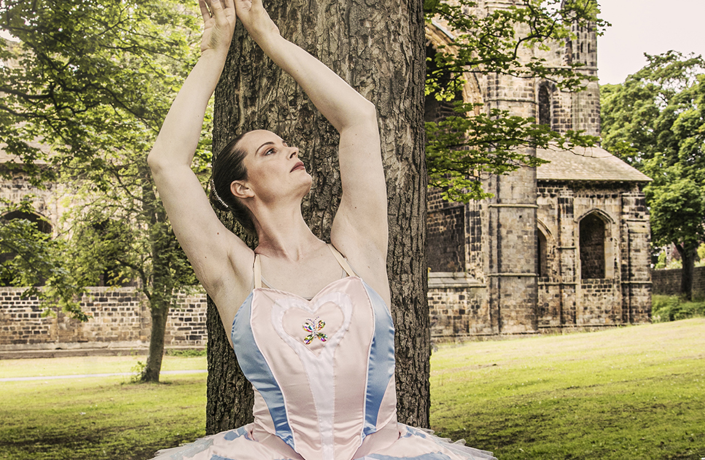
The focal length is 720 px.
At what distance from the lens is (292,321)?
218 cm

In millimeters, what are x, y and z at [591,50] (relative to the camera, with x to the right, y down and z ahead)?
(11076, -8288, 35550)

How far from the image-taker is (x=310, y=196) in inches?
121

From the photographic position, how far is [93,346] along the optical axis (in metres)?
29.2

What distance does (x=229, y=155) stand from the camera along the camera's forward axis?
8.04 ft

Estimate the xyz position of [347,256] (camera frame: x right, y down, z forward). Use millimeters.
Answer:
(-18, 89, 2388)

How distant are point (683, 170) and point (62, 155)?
33898 mm

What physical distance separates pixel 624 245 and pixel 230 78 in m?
33.5

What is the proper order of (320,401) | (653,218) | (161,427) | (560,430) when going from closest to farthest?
(320,401), (560,430), (161,427), (653,218)

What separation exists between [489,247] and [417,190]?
26.8m

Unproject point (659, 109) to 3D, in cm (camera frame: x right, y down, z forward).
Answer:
(1727, -670, 4311)

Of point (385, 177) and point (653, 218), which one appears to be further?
point (653, 218)

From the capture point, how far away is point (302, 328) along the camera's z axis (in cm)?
217

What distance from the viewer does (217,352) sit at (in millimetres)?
3172

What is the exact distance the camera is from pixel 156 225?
17.2 m

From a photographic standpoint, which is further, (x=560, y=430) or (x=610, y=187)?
(x=610, y=187)

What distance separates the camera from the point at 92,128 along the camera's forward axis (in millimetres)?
13616

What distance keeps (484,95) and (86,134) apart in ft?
65.7

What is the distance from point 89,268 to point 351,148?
1651cm

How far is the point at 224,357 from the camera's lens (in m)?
3.11

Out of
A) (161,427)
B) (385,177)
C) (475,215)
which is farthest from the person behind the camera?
(475,215)

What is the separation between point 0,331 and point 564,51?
27.1m
